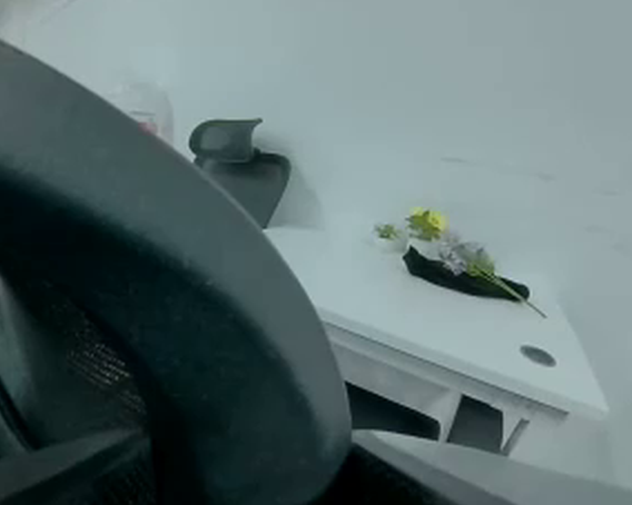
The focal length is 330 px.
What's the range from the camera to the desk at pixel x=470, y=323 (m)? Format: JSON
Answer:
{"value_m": 0.74}
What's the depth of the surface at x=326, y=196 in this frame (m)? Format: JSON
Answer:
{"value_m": 1.32}
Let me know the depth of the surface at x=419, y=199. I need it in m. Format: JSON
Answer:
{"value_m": 1.17}
